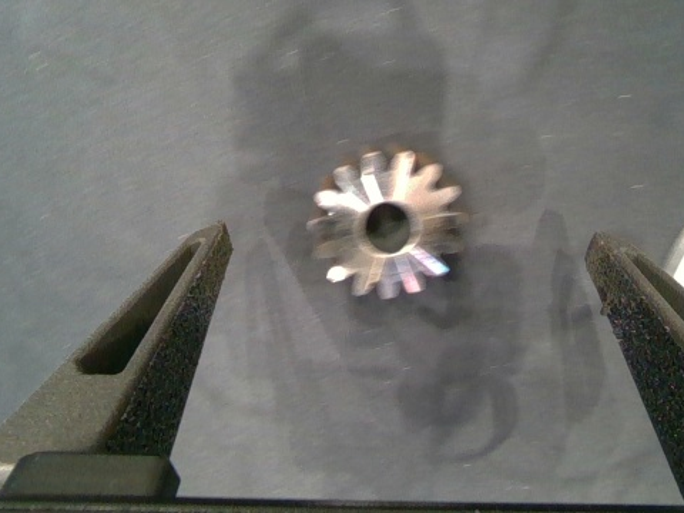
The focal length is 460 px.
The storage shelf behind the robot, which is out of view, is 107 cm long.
Operator: Depth reading at the surface at (14,225) (mm)? Format: JSON
Robot: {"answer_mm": 153}
Operator: Which of these is closer to the viewer: the surface at (178,345) or the surface at (342,271)? Format: JSON
Robot: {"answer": "surface at (178,345)"}
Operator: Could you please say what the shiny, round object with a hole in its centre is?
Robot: It is a metal gear.
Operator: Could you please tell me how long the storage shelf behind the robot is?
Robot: The storage shelf behind the robot is 107 cm long.
Operator: For this image, determine the depth of the smaller gear at pixel (388,225). Report lengths in mm. Format: JSON
Robot: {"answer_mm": 134}
Operator: Along the viewing direction, how far away is the surface at (329,344) (mm)? Format: JSON
Robot: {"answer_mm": 169}
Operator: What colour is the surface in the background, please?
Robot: Dark grey
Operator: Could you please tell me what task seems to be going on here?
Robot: The gripper seems to be lining up to pick up the object lying between its fingers.
